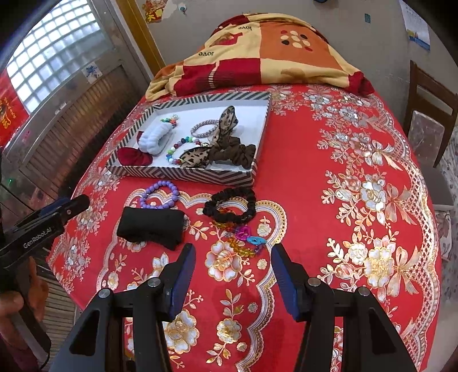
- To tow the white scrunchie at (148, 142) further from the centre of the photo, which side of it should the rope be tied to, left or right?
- Left.
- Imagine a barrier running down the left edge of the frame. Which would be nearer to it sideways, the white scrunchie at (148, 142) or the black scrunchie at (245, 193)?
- The white scrunchie.
